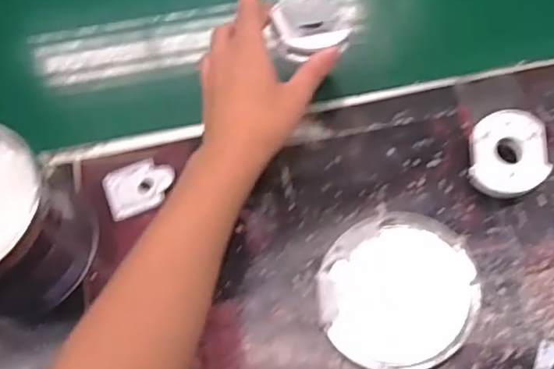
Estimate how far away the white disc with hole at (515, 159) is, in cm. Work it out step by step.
Edges: (510, 108), (510, 198)
Physical size ≈ 7.9 cm
Size in the image = 198 − 108 = 90 px
Focal length ≈ 600 px
Depth = focal length × physical size / size in the image = 600 × 7.9 / 90 = 52.7 cm
